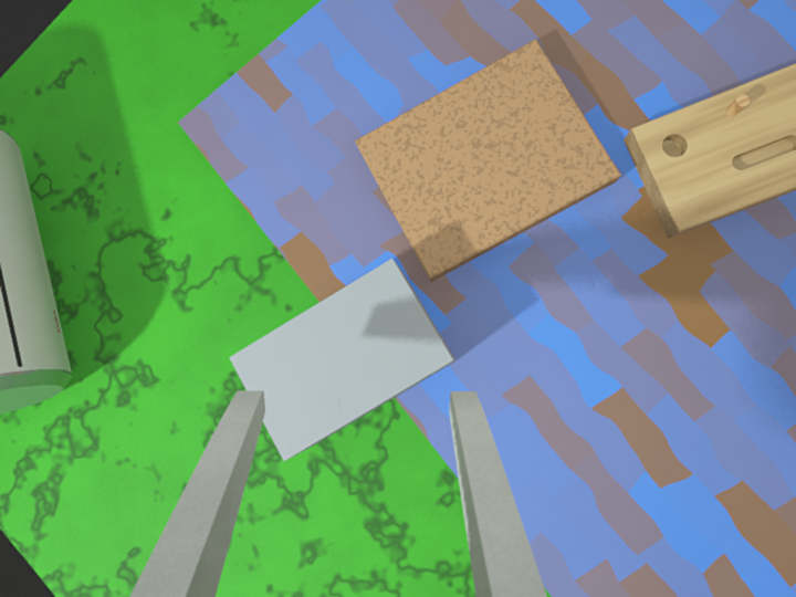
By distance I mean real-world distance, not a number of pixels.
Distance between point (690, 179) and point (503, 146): 0.070m
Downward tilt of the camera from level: 80°
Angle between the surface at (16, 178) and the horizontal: 79°
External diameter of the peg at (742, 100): 0.005m
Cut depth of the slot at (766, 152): 0.005m
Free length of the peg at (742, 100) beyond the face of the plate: 0.009m
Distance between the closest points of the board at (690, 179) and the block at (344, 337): 0.095m
